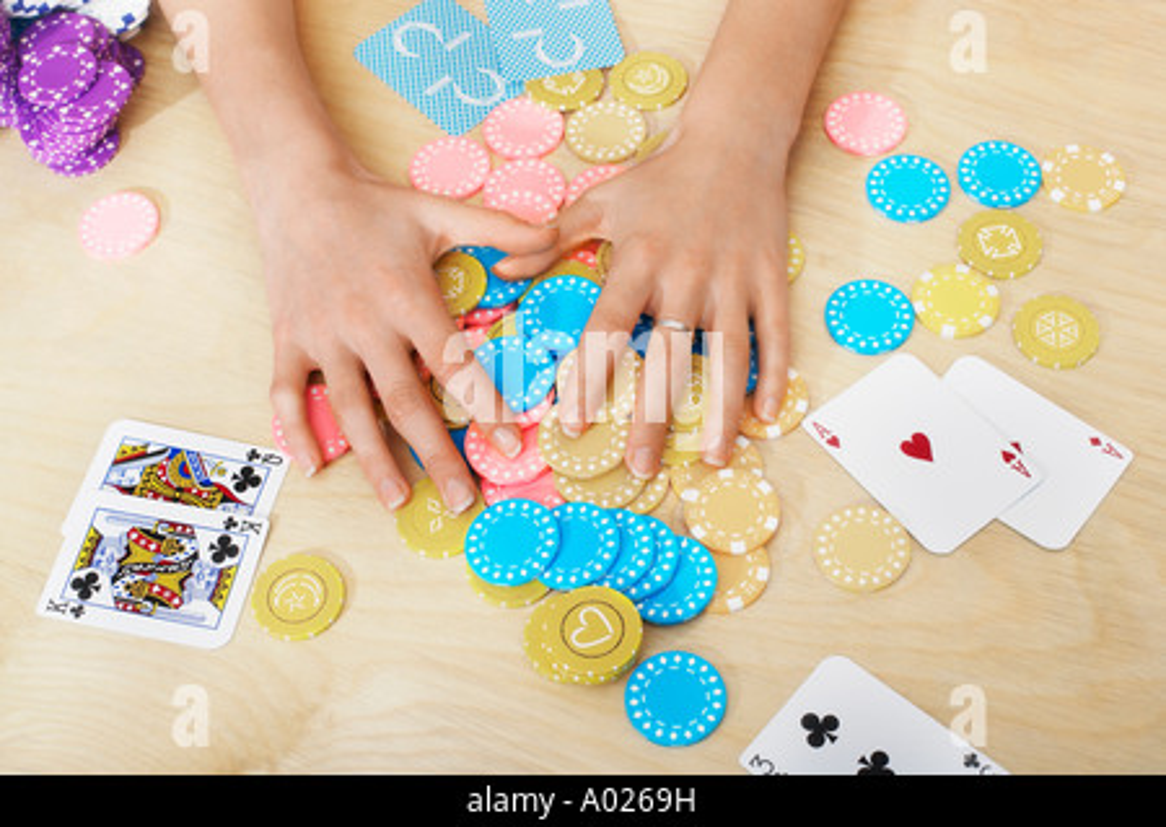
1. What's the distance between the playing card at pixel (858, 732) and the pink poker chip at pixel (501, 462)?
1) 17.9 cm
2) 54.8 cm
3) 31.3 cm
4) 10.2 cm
1)
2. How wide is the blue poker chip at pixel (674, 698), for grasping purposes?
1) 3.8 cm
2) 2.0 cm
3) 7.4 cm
1)
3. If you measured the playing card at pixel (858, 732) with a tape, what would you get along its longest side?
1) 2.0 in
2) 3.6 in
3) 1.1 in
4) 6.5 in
2)
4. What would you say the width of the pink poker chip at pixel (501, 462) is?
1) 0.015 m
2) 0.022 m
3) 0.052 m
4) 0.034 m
4)
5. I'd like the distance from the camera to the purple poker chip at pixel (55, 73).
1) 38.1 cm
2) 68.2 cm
2)
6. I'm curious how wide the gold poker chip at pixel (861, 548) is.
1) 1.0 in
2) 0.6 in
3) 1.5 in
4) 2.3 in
3)
